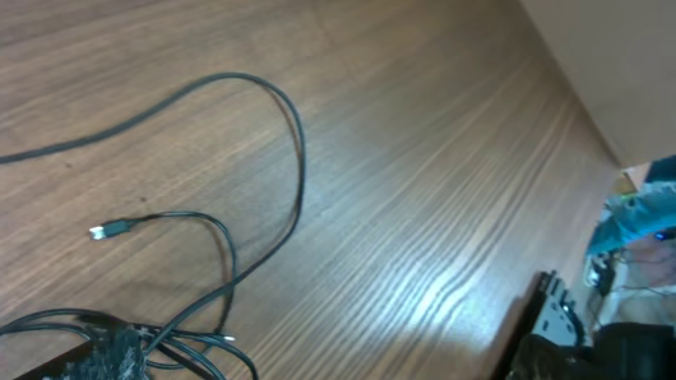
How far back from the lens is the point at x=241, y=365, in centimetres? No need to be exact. 31cm
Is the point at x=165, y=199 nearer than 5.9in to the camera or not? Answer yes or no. no
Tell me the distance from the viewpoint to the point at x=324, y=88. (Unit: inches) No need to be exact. 17in
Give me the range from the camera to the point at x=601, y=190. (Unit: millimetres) 723mm
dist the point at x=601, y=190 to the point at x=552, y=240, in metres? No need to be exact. 0.21m
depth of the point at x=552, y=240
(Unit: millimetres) 596mm
